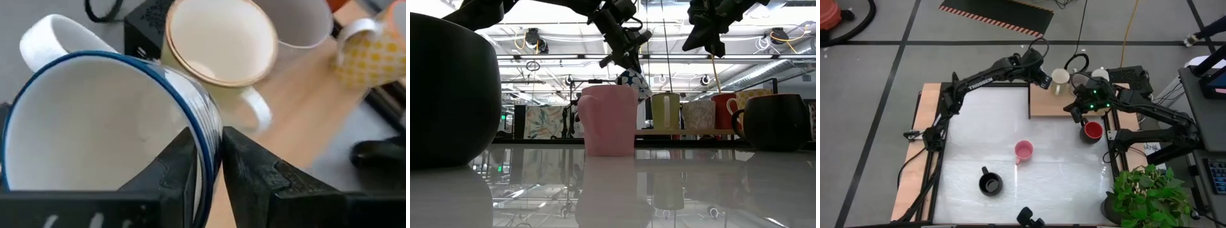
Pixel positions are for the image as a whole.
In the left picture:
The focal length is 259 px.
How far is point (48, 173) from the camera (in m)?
0.12
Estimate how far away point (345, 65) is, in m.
0.35
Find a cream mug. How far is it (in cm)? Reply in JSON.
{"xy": [221, 39], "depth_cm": 20.5}
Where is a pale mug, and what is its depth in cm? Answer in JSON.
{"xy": [289, 6], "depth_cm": 28.9}
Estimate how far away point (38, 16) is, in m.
1.27
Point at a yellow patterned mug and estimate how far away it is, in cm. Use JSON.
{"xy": [380, 46], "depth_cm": 29.3}
